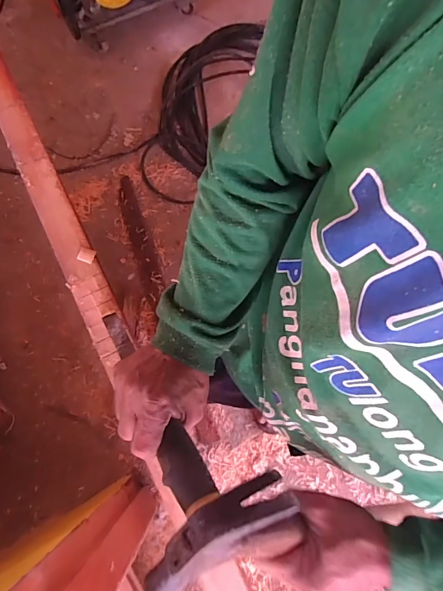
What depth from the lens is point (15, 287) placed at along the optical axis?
50.80 inches

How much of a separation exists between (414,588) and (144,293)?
1113 mm

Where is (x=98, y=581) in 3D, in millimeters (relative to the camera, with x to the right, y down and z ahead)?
(-197, 444, 586)

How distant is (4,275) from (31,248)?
5.25 inches

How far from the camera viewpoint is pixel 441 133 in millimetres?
145

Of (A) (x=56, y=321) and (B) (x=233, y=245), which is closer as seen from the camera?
(B) (x=233, y=245)

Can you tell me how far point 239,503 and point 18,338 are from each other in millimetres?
1204

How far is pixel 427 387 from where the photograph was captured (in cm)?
23.8

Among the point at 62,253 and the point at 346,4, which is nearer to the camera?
the point at 346,4

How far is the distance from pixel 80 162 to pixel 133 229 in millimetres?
366

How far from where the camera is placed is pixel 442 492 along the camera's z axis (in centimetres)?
28.7

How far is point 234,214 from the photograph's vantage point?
0.333 metres

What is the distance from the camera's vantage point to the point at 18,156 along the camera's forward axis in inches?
19.58

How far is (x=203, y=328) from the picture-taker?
35.0 centimetres

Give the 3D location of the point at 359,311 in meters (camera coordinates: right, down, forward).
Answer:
(0.075, 0.008, 0.224)

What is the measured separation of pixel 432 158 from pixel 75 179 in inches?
59.00

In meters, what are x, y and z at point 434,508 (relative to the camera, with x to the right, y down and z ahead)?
(0.152, 0.155, 0.300)

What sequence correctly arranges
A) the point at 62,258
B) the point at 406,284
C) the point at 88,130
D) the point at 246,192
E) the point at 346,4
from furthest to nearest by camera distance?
the point at 88,130 → the point at 62,258 → the point at 246,192 → the point at 406,284 → the point at 346,4

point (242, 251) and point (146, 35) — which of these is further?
point (146, 35)

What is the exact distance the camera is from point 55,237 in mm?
473

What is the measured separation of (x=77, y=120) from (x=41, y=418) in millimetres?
1156

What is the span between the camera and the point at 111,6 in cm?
143.7

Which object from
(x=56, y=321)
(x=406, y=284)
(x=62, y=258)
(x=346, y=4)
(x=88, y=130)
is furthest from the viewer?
(x=88, y=130)
